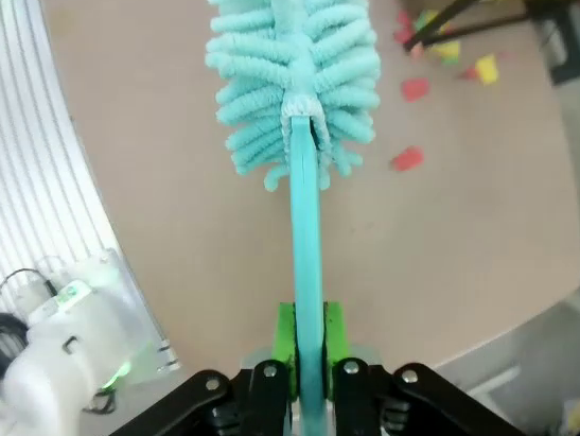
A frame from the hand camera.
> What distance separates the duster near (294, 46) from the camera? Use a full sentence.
From the lens, the duster near (294, 46) is about 4.8 in away.
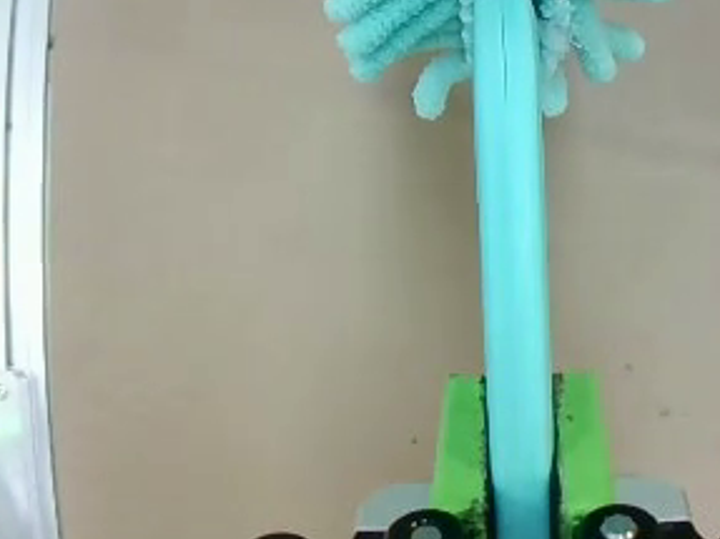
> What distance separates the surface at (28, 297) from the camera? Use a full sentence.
From the lens, the surface at (28, 297) is about 23.0 in away.
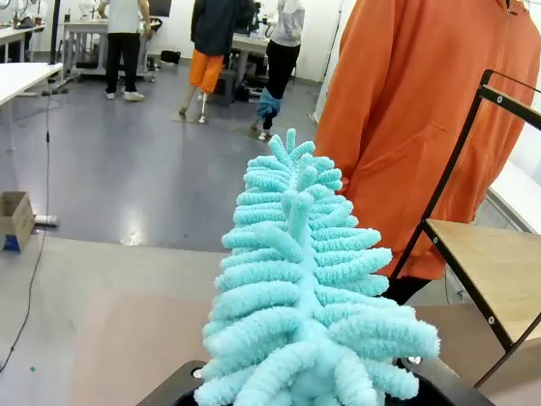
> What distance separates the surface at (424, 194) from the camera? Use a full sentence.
From the lens, the surface at (424, 194) is about 24.8 in away.
